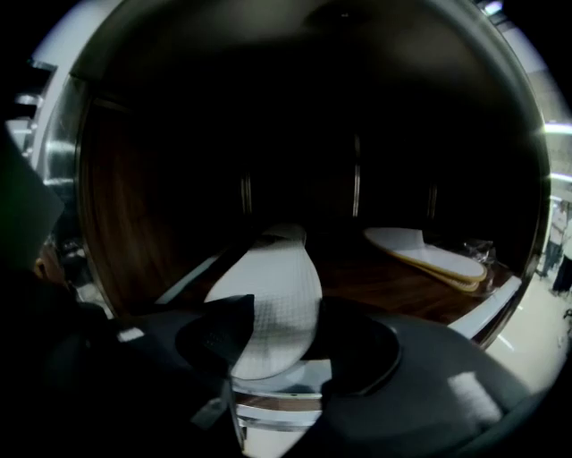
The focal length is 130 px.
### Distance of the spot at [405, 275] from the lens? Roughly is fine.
17 centimeters

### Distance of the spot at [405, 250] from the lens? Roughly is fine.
20 centimeters

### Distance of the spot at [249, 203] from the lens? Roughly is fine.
41 centimeters

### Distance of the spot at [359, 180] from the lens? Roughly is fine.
39 centimeters

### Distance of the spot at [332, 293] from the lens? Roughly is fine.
15 centimeters

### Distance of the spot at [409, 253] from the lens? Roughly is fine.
19 centimeters

